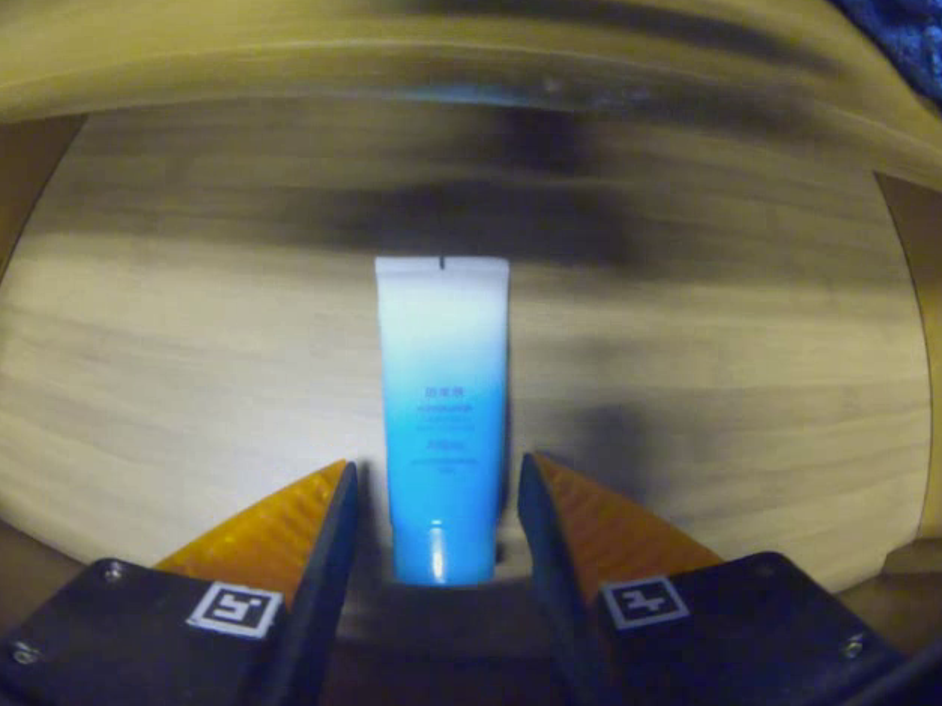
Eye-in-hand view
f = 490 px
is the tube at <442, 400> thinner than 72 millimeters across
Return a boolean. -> True
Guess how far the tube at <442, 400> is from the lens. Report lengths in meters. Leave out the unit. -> 0.144
